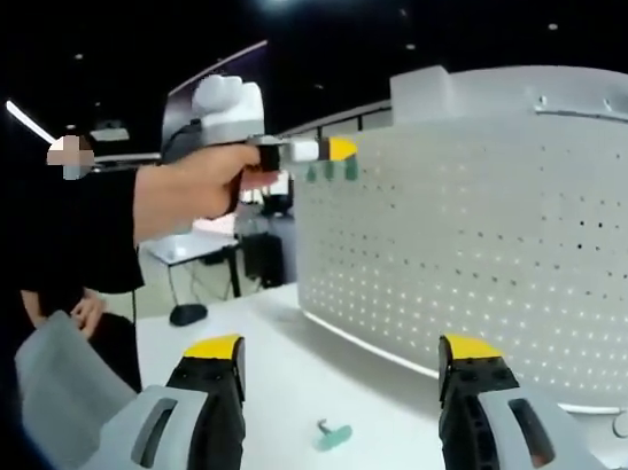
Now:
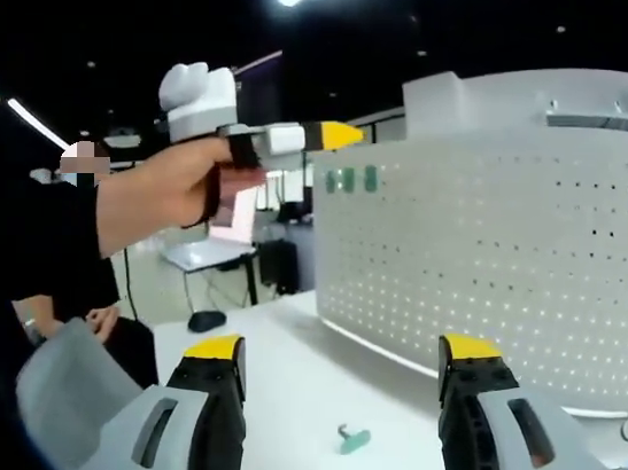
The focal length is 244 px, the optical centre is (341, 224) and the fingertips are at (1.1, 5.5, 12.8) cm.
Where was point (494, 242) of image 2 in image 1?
[477, 232]
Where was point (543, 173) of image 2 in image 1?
[531, 162]
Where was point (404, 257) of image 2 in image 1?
[385, 247]
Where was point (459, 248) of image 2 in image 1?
[442, 237]
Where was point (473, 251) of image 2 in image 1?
[456, 241]
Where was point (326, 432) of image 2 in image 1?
[307, 428]
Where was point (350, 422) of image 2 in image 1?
[331, 417]
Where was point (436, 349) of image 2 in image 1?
[429, 345]
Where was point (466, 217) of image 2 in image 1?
[449, 205]
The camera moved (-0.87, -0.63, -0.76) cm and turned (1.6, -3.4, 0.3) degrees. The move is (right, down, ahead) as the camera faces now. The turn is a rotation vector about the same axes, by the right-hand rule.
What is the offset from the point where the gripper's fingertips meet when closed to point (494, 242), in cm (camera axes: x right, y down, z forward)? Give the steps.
Match in image 1: (477, 232)
Lens distortion: too large to triangulate
Depth by eye: about 25.3 cm
Right of the camera: about 18.6 cm
Down from the camera: about 2.1 cm
Offset = (right, down, depth) - fingertips = (18.6, 2.1, 25.3) - (1.1, 5.5, 12.8) = (17.5, -3.4, 12.5) cm
Would closing now pinch that exact spot? no
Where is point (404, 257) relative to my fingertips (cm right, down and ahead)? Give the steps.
Match in image 1: (385, 247)
Lens distortion: small
With the camera's turn undone = (385, 247) rotated by (-1.6, 3.4, -0.3) degrees = (400, 254)
Shift in x = 400 - 404 = -4 px, too small to triangulate
Depth by eye: about 35.6 cm
Right of the camera: about 9.6 cm
Down from the camera: about 4.9 cm
Offset = (right, down, depth) - fingertips = (9.6, 4.9, 35.6) - (1.1, 5.5, 12.8) = (8.5, -0.6, 22.8) cm
Would closing now pinch that exact spot? no
